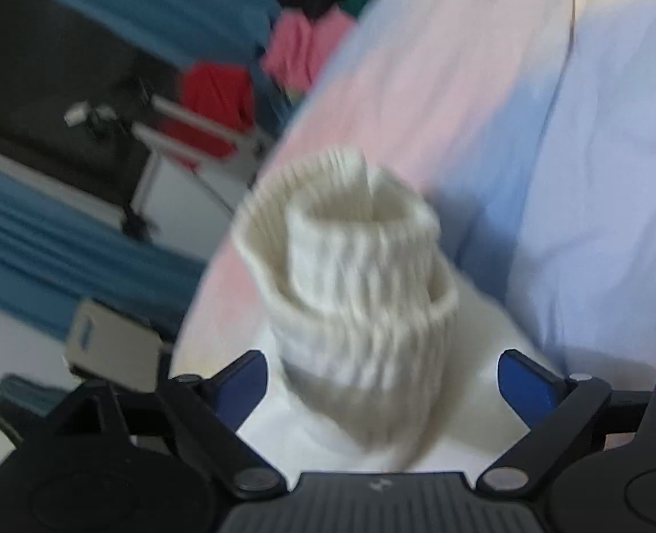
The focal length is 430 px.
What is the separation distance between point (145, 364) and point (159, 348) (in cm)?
11.6

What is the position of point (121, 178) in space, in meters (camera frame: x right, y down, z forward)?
(-1.022, -0.418, 1.879)

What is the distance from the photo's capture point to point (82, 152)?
5.802 feet

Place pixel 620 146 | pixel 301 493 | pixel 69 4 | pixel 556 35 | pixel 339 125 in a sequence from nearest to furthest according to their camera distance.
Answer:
pixel 301 493 → pixel 620 146 → pixel 556 35 → pixel 339 125 → pixel 69 4

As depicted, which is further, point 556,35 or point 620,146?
point 556,35

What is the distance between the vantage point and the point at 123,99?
1150 mm

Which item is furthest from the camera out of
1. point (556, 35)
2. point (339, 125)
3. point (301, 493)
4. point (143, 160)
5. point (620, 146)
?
point (143, 160)

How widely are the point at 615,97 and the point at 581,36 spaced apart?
6.5 cm

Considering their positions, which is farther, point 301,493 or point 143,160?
point 143,160

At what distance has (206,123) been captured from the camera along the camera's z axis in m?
1.32

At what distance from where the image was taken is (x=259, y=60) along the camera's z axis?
1.41 m

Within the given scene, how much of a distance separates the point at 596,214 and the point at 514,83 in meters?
0.12

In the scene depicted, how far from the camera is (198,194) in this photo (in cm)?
188.9

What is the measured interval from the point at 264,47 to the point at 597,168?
1468 mm

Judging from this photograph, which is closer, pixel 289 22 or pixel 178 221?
pixel 289 22

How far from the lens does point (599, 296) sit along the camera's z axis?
15.8 centimetres

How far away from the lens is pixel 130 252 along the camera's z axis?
1.90m

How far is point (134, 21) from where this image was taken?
4.270 ft

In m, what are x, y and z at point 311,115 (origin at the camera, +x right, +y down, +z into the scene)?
(-0.027, -0.206, 0.562)

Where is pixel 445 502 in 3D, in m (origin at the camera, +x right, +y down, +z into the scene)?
(0.016, 0.034, 0.053)

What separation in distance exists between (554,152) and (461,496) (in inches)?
7.93

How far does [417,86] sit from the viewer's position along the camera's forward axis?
13.65 inches

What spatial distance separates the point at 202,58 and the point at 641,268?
163.7 centimetres
